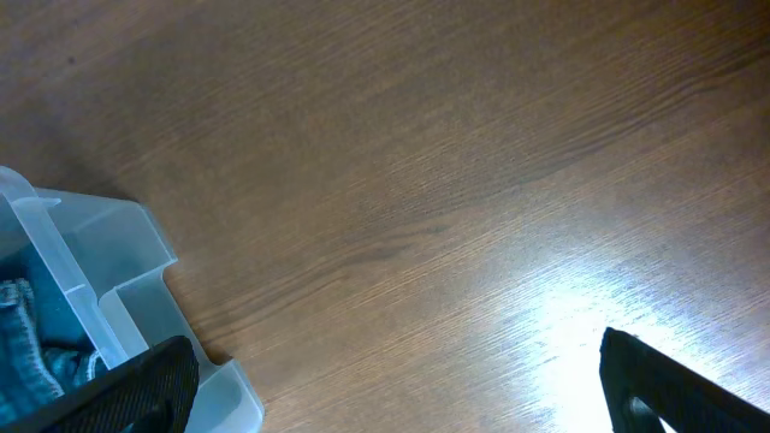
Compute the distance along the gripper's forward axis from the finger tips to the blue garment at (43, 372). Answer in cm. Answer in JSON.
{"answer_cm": 18.3}
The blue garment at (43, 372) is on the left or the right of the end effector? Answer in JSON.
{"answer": "left"}
